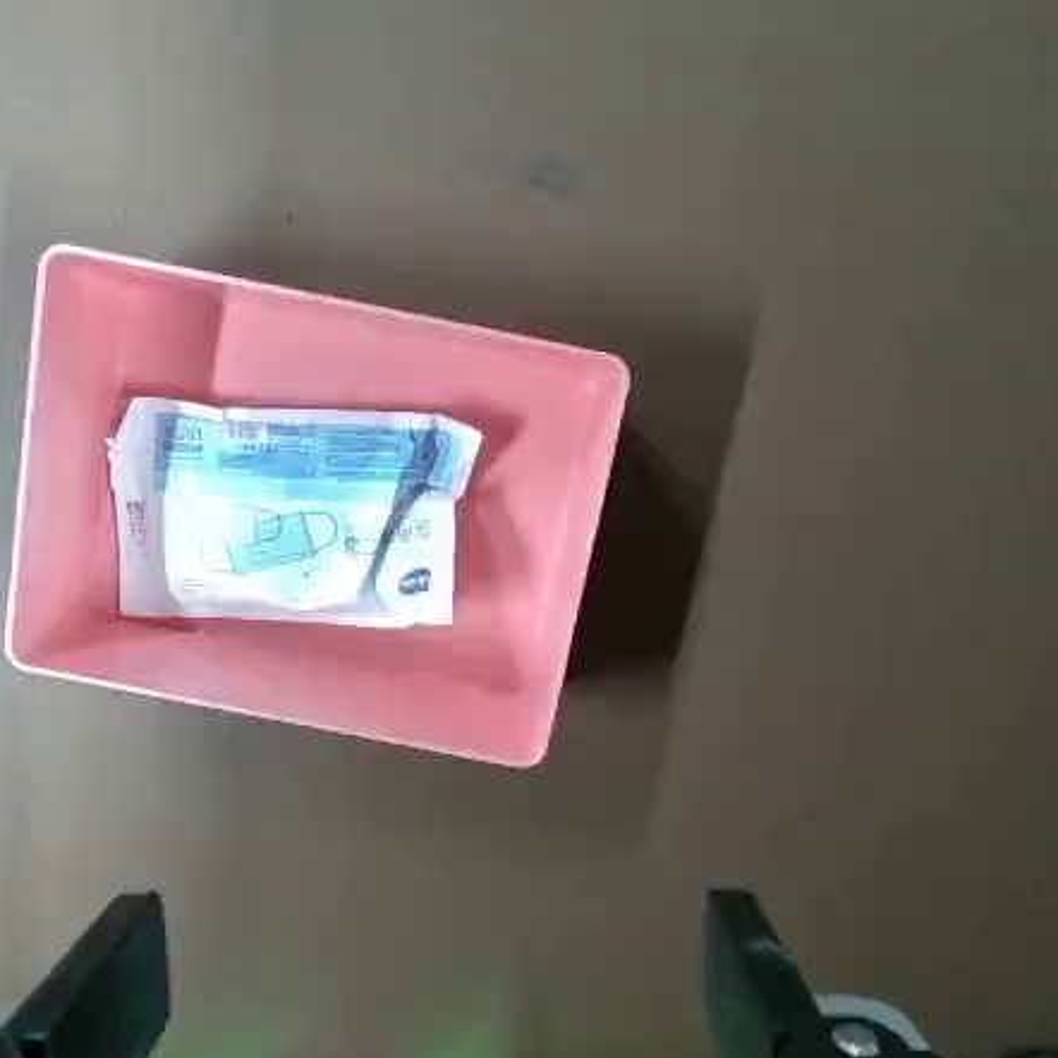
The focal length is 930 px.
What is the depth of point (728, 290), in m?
0.583
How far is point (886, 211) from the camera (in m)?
0.571
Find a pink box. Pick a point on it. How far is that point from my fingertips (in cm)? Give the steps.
Where the fingertips would meet: pixel (443, 900), depth ≈ 15.6 cm
Pink box: pixel (125, 326), depth ≈ 58.5 cm
Forward = object depth - fingertip depth = 58.5 - 15.6 = 42.9 cm
Right of the fingertips ≈ -22.5 cm
Down from the fingertips ≈ -21.3 cm
Distance = √(forward² + right² + down²) = √(42.9² + (-22.5)² + (-21.3)²) = 52.9 cm
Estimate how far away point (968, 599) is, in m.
0.622
